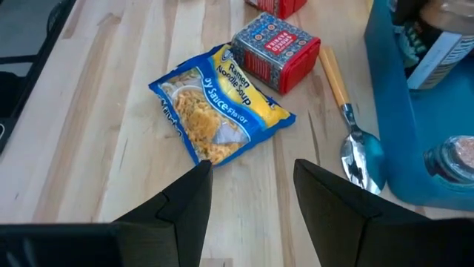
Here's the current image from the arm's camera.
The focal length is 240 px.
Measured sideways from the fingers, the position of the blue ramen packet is 1 in to the left.
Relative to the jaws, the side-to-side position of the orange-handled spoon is 4 in to the right.
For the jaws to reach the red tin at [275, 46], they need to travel 1 in to the right, 2 in up and 7 in forward.
